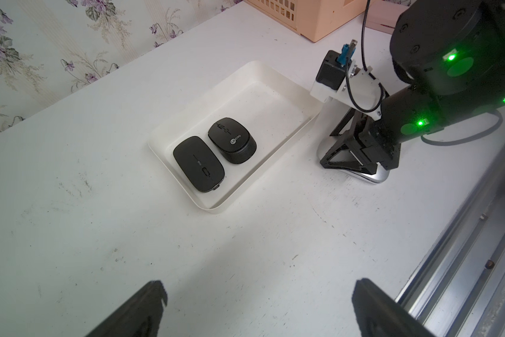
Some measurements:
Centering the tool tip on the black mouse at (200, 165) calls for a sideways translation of 0.099 m left.
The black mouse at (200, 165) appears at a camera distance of 0.332 m.
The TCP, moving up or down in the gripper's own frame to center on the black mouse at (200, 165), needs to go 0.047 m down.
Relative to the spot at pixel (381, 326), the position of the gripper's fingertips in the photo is higher.
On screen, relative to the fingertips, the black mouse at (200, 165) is higher.
